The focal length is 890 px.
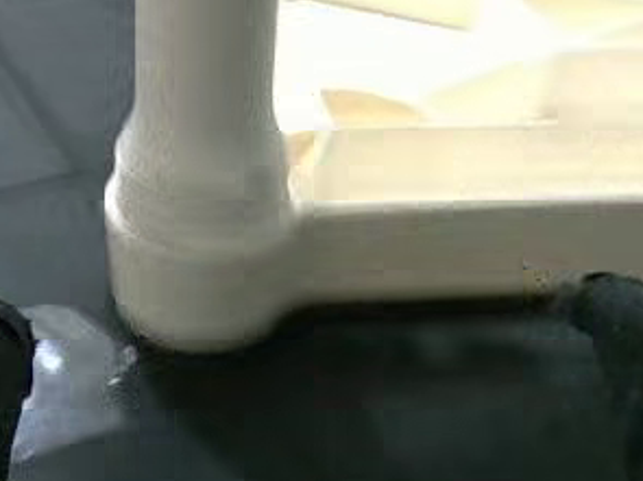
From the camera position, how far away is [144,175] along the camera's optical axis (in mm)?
226

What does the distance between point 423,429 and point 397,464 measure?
15 millimetres

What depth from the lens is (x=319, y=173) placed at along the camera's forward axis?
0.271 m

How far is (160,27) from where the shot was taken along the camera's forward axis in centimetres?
20.4

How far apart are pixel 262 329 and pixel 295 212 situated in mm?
36

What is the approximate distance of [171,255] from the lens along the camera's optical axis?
0.230 metres

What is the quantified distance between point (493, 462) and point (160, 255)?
101 mm

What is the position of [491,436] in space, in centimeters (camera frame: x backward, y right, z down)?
(-23.8, 4.4, 5.2)

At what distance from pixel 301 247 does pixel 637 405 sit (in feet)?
0.534

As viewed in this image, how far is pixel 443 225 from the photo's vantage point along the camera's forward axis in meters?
0.258

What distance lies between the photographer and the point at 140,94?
0.221 m

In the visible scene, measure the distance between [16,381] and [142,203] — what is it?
0.455 feet

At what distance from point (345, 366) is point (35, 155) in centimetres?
15.9

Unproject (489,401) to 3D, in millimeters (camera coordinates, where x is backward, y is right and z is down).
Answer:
(-248, 45, 44)

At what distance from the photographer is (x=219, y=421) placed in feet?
0.772

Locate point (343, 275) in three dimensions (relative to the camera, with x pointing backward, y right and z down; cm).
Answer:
(-26.1, 0.6, 1.0)

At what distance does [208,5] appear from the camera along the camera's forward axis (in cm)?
19.9

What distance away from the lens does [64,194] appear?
12.47 inches
